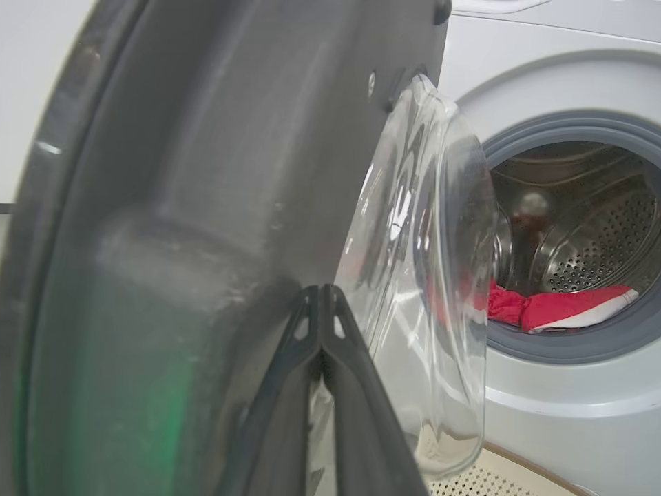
larger camera distance the spot at pixel 637,153 or the spot at pixel 625,23 ... spot at pixel 637,153
larger camera distance the spot at pixel 628,351 or the spot at pixel 600,36 ... spot at pixel 628,351
camera-to-spot at pixel 577,345 distance (cm) ... 46
the spot at pixel 653,419 camera distance (cm) ... 43
depth at the spot at pixel 655,431 (cm) ... 44
spatial distance the spot at pixel 577,345 to the spot at pixel 637,153 (cm) ... 26
